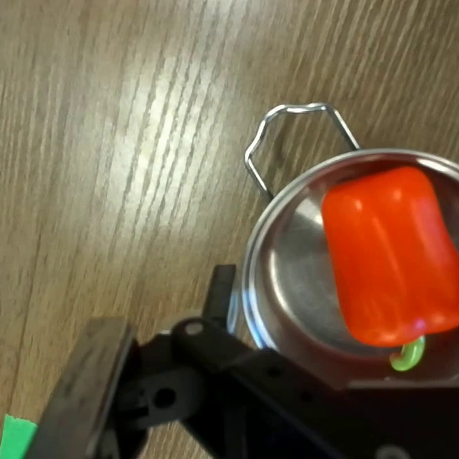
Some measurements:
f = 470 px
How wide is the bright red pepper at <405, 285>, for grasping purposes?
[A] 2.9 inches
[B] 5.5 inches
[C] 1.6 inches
[C]

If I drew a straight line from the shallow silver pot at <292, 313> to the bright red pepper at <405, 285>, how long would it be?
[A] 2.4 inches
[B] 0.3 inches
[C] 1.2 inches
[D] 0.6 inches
[A]

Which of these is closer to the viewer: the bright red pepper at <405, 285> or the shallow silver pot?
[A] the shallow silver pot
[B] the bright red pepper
[B]

